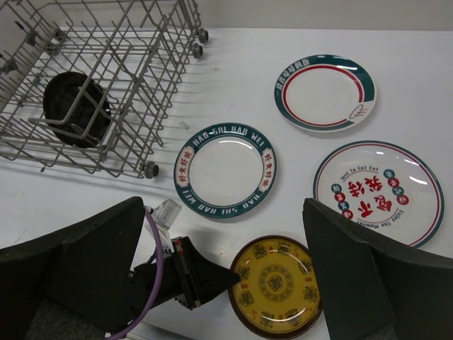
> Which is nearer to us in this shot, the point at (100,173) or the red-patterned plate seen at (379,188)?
In this photo, of the point at (100,173) and the red-patterned plate seen at (379,188), the one closer to the camera is the red-patterned plate seen at (379,188).
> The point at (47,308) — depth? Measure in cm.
Seen from the camera, the point at (47,308) lies at a depth of 7.4 cm.
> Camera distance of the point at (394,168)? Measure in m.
The depth of the point at (394,168) is 0.480 m.
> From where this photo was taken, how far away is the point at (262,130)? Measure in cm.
The estimated depth of the point at (262,130) from the camera is 57.0 cm.
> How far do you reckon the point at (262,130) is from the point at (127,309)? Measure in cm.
The direct distance between the point at (262,130) and the point at (127,309) works out to 39.6 cm.
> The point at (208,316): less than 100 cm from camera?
Yep.
